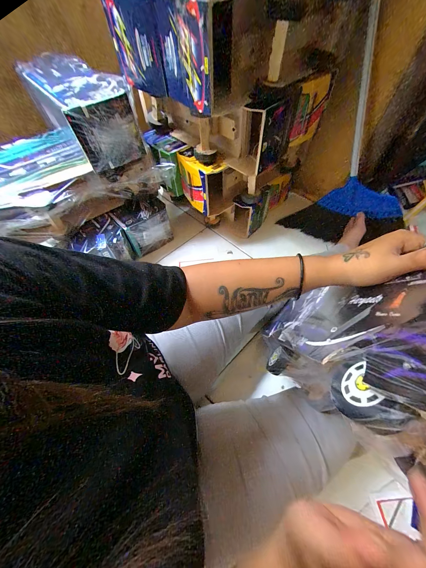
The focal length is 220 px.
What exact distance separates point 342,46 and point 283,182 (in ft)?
1.142

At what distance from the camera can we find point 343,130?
2.155ft

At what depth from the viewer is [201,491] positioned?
28.9 cm

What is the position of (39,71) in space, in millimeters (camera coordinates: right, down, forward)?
(-449, -550, 558)

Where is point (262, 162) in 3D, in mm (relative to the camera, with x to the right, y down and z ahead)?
(121, -297, 528)

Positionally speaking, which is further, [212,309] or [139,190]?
[139,190]

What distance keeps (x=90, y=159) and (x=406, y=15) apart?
0.745 m

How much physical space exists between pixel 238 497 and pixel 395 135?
0.948 m

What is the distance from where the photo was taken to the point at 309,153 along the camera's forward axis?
0.710m

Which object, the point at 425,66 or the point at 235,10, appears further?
the point at 425,66

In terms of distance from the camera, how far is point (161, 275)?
0.264 m

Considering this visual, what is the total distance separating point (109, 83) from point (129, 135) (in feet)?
0.376

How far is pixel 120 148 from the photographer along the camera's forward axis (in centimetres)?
51.4

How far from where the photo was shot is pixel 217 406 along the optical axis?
1.369ft

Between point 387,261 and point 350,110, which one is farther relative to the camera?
point 350,110

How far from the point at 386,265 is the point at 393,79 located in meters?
0.641

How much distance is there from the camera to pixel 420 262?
0.191 m

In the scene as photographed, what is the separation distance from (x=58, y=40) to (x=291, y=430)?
3.732 ft

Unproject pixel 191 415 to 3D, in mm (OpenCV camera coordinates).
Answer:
(-34, 215, 352)

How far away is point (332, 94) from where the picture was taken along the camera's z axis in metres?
0.557

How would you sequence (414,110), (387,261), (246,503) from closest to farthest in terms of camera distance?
(387,261)
(246,503)
(414,110)

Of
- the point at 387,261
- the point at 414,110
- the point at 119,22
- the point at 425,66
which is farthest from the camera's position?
the point at 414,110

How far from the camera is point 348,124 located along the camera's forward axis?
64.1 cm
